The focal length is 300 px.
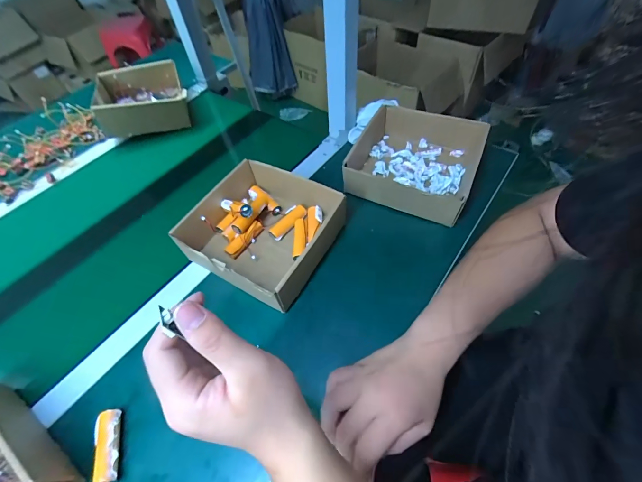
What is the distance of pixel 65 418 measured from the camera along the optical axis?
376mm

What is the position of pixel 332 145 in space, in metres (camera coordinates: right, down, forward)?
(0.023, -0.198, 0.634)

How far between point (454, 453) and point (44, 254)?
879 millimetres

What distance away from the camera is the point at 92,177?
0.699 meters

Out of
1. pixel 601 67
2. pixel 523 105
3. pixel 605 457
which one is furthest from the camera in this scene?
pixel 523 105

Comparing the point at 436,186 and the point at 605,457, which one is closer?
the point at 605,457

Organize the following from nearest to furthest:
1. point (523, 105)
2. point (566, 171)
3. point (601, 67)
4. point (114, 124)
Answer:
point (114, 124), point (601, 67), point (566, 171), point (523, 105)

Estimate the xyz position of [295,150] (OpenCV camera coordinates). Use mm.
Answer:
(-74, -264, 891)

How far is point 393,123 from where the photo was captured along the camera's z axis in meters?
0.592

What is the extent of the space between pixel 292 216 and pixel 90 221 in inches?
21.87

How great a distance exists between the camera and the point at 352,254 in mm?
490

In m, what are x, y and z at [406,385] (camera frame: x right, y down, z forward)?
(0.087, 0.147, 0.311)

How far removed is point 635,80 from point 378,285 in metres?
1.849

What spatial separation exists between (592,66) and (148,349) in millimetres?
1942

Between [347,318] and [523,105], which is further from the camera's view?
[523,105]

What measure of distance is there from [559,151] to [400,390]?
1861mm

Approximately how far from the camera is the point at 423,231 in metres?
0.499

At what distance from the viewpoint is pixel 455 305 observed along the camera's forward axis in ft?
1.240

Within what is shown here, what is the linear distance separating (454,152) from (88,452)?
70.4 cm

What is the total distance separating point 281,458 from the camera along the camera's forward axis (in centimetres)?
21.2

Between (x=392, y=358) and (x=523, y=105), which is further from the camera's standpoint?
(x=523, y=105)

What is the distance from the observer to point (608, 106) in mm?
1519

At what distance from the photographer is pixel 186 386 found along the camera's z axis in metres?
0.195
